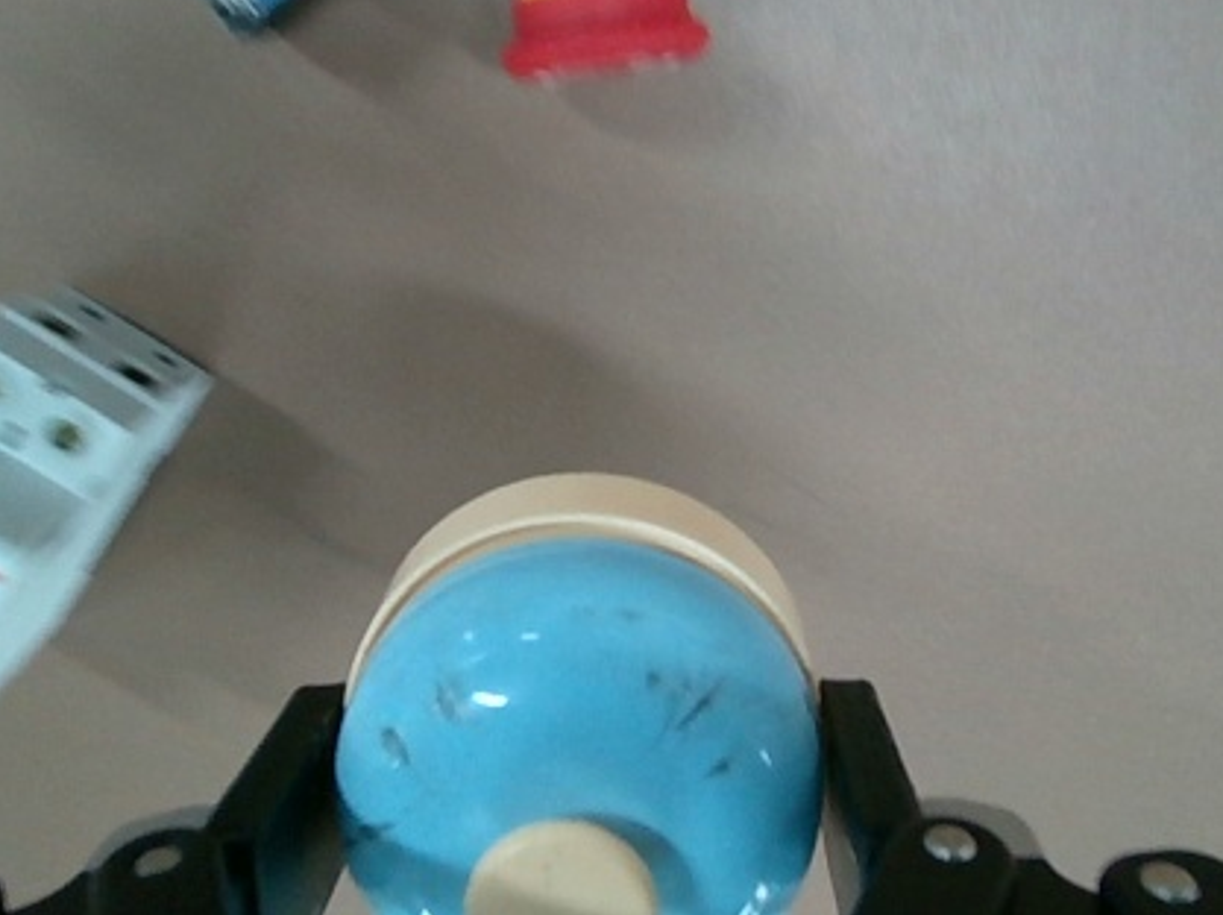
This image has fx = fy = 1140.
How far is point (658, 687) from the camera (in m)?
0.123
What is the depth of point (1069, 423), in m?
0.247
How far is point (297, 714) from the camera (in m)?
0.145
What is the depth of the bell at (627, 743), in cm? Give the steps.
Actual size ≈ 5.5 cm
Edge pixels: (338, 743), (819, 743)
Apparent size = 819 - 338 = 481 px
Depth = focal length · actual size / apparent size = 1140 · 5.5 / 481 = 13.0 cm
